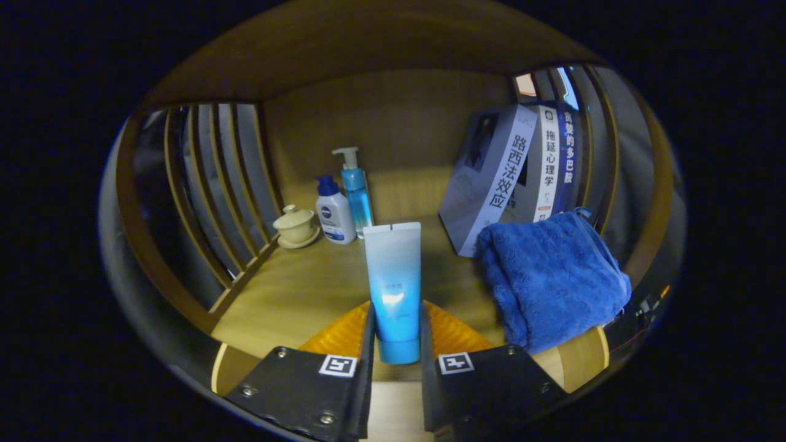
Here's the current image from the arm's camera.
Find the distance between the wooden worktop and the camera. [centimetres] Roughly is fine. Say it as you would aloud.
Answer: twenty-five centimetres
The dark blue cap and the blue tube: which of them is farther from the lens?
Answer: the dark blue cap
With the gripper opened to 4.9 centimetres, will the blue tube fit between the fingers? Yes or no?
Answer: yes
Work out whether the folded blue towel or the saucer is the more distant one.
Answer: the saucer
Checking: how far is the blue tube at (393, 288) from the wooden worktop at (295, 288)? [centimetres] Roughly is fine. Say it as you would aloud.
Answer: twenty centimetres
